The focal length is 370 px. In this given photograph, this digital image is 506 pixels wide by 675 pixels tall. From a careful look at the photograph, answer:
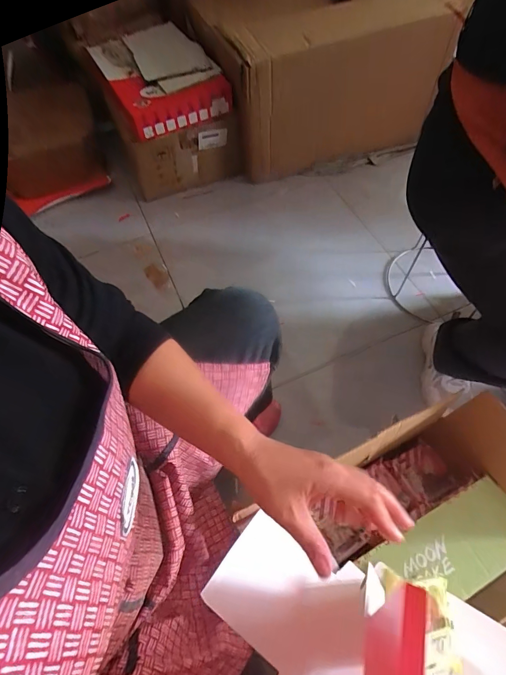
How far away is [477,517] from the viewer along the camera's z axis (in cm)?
55.6

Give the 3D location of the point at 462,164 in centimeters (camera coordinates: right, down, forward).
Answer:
(34.2, -28.3, 60.6)

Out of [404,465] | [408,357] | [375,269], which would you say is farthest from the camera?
[375,269]

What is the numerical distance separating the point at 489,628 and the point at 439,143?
0.711 meters

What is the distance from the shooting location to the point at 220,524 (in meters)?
0.582

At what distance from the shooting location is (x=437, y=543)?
538 millimetres

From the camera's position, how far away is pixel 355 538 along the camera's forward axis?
1.920ft

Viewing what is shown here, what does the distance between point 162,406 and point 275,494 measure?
0.424 feet

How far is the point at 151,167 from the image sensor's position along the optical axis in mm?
1111

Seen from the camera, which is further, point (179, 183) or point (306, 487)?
point (179, 183)

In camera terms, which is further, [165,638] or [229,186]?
[229,186]

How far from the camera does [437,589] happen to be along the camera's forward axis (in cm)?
46.9

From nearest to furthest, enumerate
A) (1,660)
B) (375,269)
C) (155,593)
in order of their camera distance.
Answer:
(1,660) → (155,593) → (375,269)

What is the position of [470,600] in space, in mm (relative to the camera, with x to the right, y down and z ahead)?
(296, 359, 504)

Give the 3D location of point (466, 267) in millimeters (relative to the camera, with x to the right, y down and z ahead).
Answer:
(396, -130, 688)

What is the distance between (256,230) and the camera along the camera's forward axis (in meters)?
1.165

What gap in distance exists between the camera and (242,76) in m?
1.014

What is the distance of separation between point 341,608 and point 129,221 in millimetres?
1132

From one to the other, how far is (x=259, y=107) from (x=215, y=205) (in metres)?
0.313

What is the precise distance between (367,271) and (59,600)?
1.025m

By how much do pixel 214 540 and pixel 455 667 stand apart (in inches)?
13.26

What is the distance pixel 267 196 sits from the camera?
1251mm

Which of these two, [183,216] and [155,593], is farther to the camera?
[183,216]
